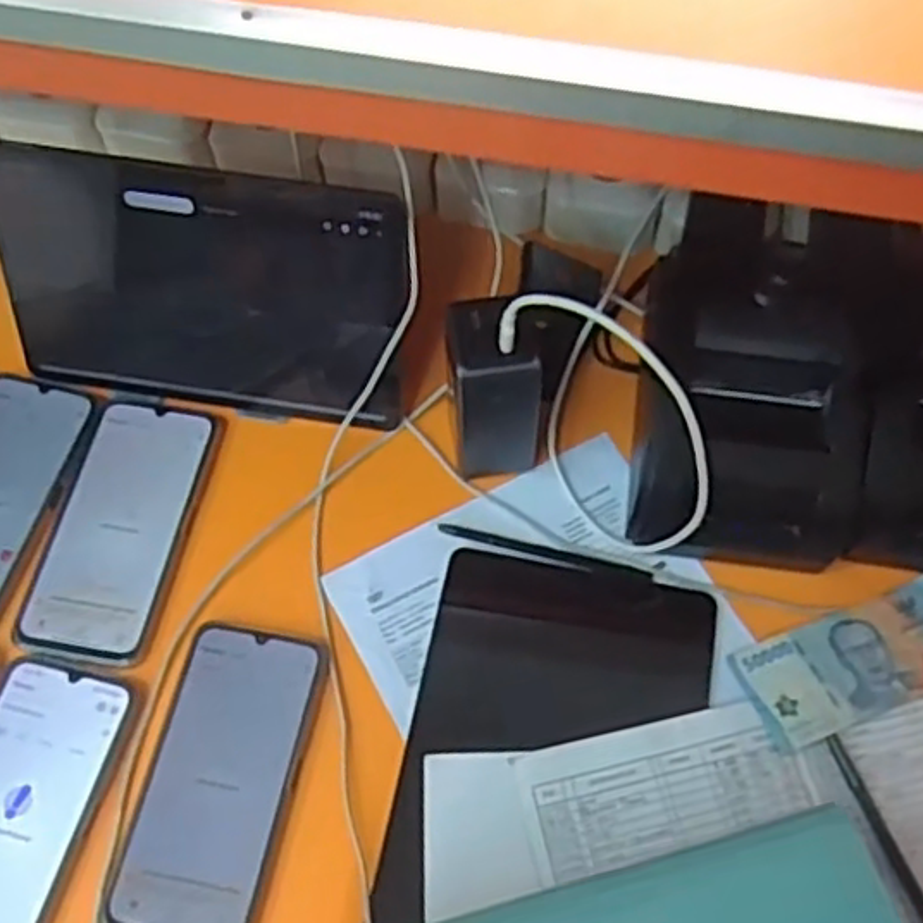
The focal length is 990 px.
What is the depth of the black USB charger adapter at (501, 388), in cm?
59.1
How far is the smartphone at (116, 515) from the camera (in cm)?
61.7
